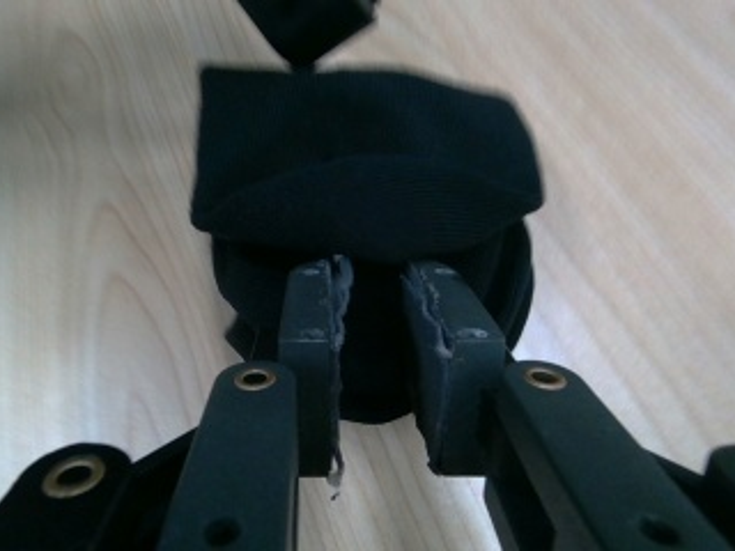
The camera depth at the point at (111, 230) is 0.155 m.
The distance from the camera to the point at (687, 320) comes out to 0.133 m.
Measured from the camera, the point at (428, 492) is 0.118 m away.
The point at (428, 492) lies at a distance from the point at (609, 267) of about 0.077 m.
